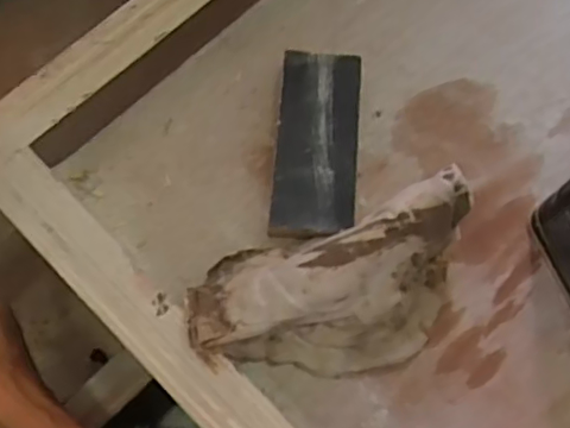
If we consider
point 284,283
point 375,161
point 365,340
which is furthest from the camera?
point 375,161

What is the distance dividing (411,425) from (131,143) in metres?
0.25

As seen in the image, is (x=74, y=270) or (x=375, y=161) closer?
(x=74, y=270)

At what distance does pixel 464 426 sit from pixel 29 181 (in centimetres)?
29.0

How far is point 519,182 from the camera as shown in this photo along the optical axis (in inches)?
17.90

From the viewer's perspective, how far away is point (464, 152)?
458mm

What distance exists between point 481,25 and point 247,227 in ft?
0.76

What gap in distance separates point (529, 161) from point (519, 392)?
153 millimetres

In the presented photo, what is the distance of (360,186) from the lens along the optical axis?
1.472ft

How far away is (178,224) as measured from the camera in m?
0.44

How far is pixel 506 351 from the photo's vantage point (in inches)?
16.34

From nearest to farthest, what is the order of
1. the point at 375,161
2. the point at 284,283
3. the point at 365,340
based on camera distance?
the point at 284,283, the point at 365,340, the point at 375,161

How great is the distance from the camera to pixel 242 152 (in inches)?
17.87

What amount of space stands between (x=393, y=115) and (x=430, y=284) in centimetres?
12.0

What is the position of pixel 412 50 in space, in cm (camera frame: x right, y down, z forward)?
(9.1, -11.6, 49.1)

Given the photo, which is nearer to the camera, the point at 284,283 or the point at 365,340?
the point at 284,283

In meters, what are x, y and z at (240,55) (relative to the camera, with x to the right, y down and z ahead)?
(-0.031, -0.111, 0.481)

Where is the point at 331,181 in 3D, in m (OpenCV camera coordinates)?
(0.029, -0.020, 0.426)

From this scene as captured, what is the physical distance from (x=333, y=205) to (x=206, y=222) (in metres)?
0.08

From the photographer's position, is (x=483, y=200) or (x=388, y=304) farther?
(x=483, y=200)

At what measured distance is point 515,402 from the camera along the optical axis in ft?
1.33

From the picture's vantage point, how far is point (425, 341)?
41.3 centimetres

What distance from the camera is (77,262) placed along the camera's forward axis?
381mm
